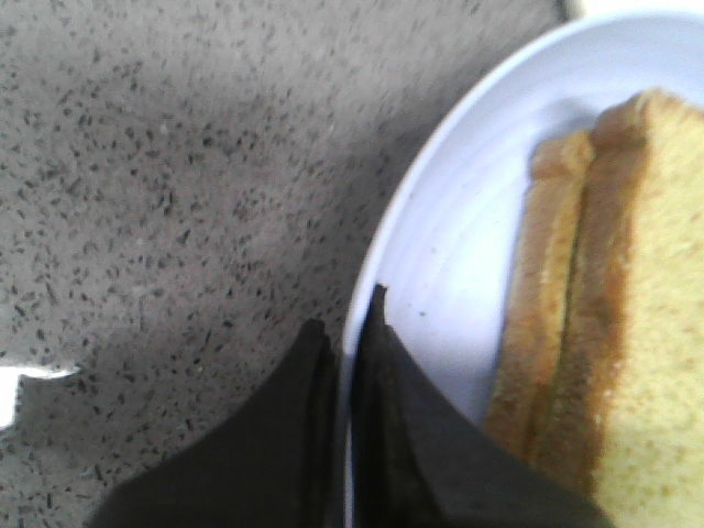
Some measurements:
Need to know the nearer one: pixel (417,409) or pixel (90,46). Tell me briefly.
Closer: pixel (417,409)

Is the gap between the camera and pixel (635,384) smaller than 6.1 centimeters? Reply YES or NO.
NO

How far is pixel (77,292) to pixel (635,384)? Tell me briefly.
That's roughly 14.3 centimeters.

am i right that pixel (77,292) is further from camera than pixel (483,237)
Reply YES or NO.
NO

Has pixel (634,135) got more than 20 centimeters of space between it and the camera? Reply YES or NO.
NO

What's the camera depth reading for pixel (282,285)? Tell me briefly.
That's 15.4 centimeters.

